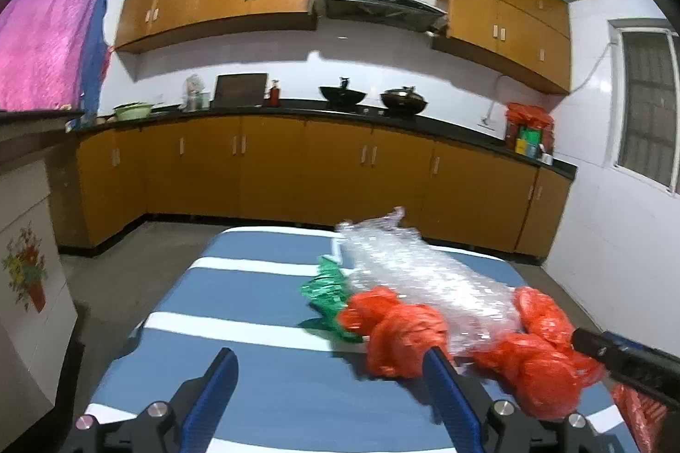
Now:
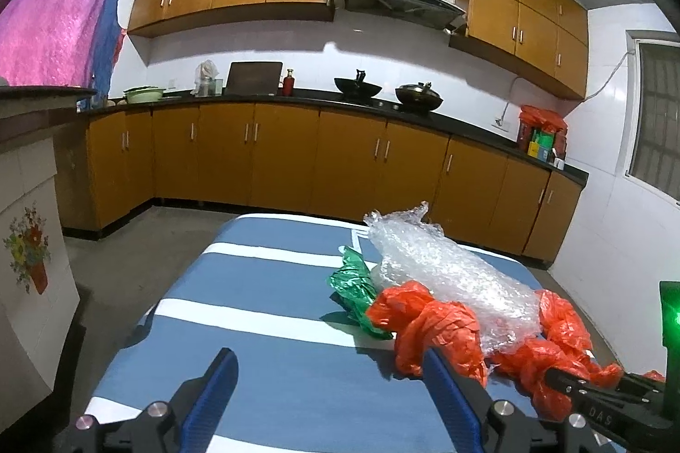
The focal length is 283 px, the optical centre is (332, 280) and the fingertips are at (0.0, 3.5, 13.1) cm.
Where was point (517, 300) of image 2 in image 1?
[489, 299]
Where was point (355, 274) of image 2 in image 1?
[329, 281]
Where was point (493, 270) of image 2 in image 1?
[466, 270]
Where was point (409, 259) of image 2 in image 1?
[379, 265]
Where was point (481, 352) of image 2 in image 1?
[449, 351]
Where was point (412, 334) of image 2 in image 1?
[379, 337]
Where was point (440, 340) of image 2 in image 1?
[407, 341]
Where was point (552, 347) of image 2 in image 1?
[537, 341]
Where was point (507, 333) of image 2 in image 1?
[479, 331]
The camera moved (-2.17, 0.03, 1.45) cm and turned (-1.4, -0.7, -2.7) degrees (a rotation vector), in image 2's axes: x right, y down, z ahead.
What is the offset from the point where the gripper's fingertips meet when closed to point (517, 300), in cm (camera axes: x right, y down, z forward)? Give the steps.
In image 1: (489, 299)
Lens distortion: too large to triangulate
Depth by eye ≈ 22.2 cm
Right of the camera ≈ 17.2 cm
Down from the camera ≈ 1.9 cm
Offset = (right, down, depth) - fingertips = (17.2, 1.9, 22.2) - (0.0, 3.5, 13.1) = (17.2, -1.6, 9.1) cm
Is that point where the fingertips would close? no
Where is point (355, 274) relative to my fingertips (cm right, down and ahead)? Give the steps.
In image 1: (329, 281)
Lens distortion: small
With the camera's turn undone = (329, 281) rotated by (1.4, 0.7, 2.7) degrees = (333, 274)
Parallax in x = 333 - 355 = -22 px
Pixels from centre = 333 - 332 = 1 px
Depth = (focal length × move right - pixels from centre × move ahead) / parallax = (283 × (-2.17) - 1 × 1.45) / (-22) = (-614.11 - 1.45) / (-22) = -615.56 / (-22) = 28.0 cm
Right of the camera = (x - centre x) × depth / focal length = (355 - 332) × 28.0 / 283 = 2.3 cm
Down from the camera = (y - centre y) × depth / focal length = (274 - 280) × 28.0 / 283 = -0.6 cm
Offset = (right, down, depth) - fingertips = (2.3, -0.6, 28.0) - (0.0, 3.5, 13.1) = (2.3, -4.1, 14.9) cm
Is that point where the fingertips would close? no
